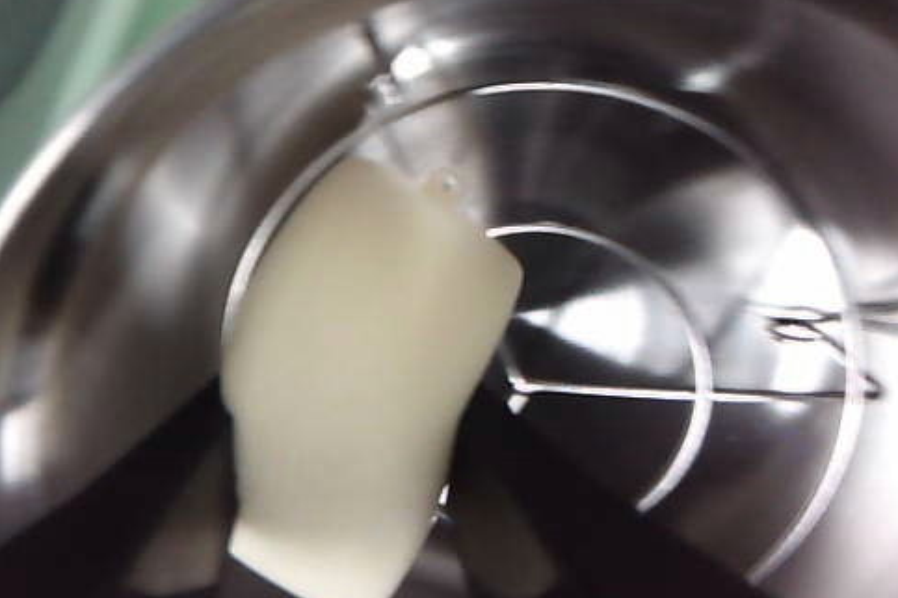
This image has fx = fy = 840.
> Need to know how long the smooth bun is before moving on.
About 5.3 cm
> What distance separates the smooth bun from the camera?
About 10.0 cm
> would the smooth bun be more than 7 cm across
No
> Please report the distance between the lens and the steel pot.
About 12.5 cm
